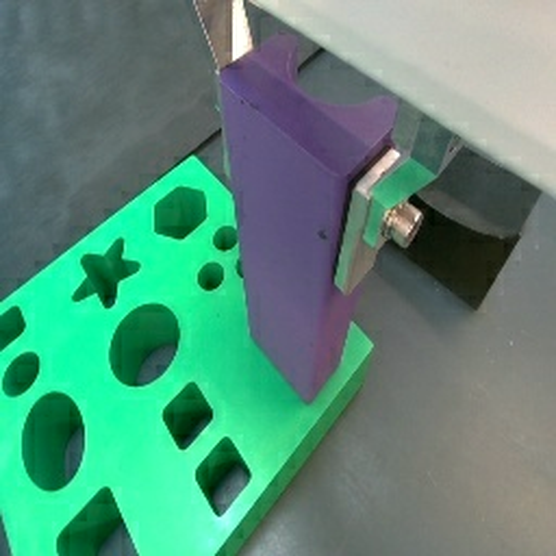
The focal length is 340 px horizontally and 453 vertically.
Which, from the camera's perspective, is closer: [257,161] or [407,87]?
[407,87]

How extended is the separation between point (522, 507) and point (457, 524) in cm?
4.7

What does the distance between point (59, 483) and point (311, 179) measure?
0.250 m

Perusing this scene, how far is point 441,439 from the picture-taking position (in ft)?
0.837

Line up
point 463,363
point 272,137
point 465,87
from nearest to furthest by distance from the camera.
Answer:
point 465,87 → point 272,137 → point 463,363

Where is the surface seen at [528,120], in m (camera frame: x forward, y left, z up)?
(0.059, -0.045, 0.021)

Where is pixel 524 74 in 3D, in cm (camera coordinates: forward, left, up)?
(5.7, -4.3, 2.6)

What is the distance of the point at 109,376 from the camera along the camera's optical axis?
241mm

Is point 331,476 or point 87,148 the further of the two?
point 87,148

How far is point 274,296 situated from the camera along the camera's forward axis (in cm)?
17.8

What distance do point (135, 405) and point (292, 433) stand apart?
10.7 cm

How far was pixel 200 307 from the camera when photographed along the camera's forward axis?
26.3 cm

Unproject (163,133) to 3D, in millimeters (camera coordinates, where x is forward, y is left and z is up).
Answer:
(400, 127, 130)

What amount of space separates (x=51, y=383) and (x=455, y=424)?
30.1 centimetres

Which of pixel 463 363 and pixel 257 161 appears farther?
pixel 463 363

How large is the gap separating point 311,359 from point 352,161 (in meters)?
0.098

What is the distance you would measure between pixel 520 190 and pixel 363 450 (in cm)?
24.2

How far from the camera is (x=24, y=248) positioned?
1.106 ft

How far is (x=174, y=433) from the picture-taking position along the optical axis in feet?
0.810

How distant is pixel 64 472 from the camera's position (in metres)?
0.259

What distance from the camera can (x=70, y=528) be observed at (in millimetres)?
203

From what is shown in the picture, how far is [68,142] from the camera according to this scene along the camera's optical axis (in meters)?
0.353

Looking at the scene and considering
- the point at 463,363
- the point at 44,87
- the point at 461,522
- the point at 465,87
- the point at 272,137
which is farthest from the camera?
the point at 44,87
